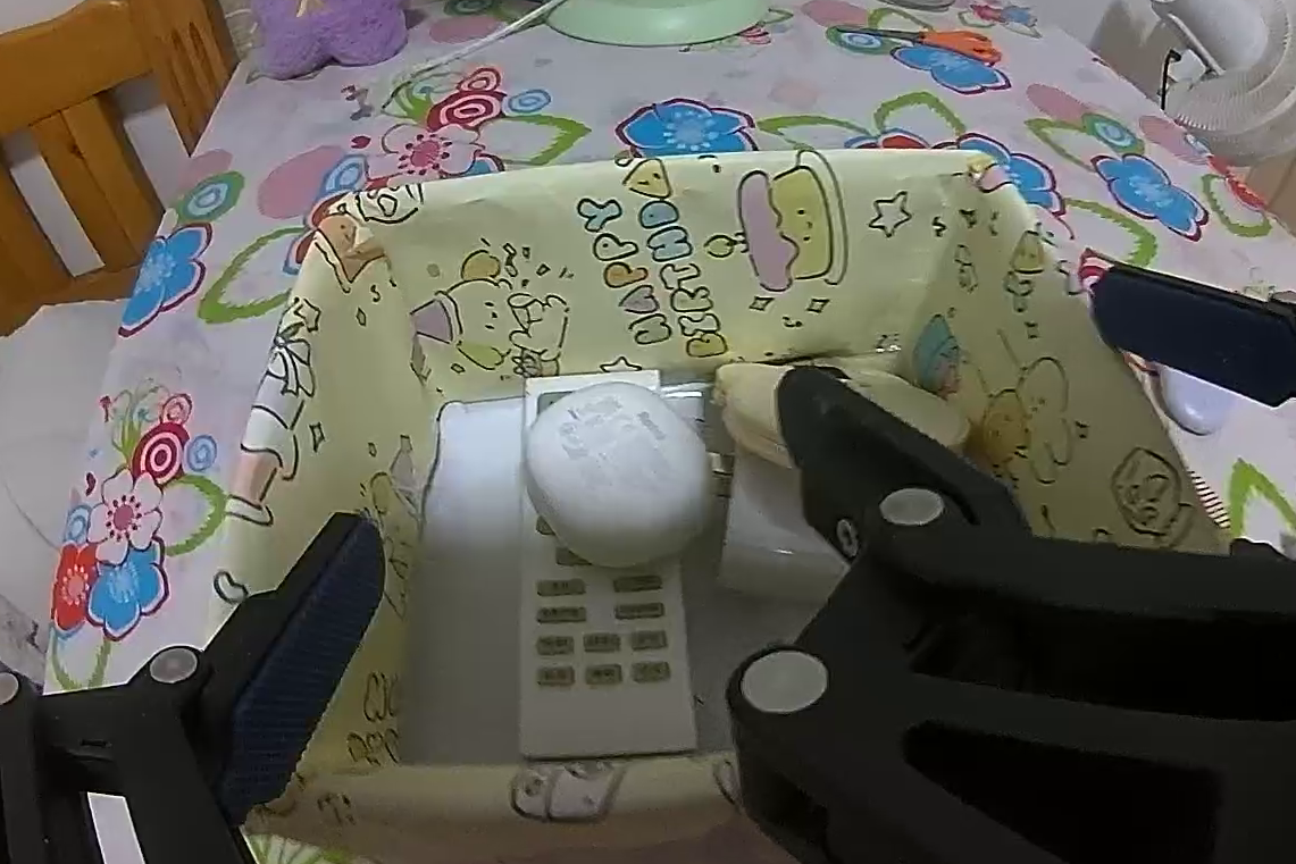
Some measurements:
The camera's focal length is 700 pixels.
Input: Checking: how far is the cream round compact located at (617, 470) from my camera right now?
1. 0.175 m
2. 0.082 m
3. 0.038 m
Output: 1
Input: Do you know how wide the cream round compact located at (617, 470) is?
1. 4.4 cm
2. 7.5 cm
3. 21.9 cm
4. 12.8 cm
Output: 1
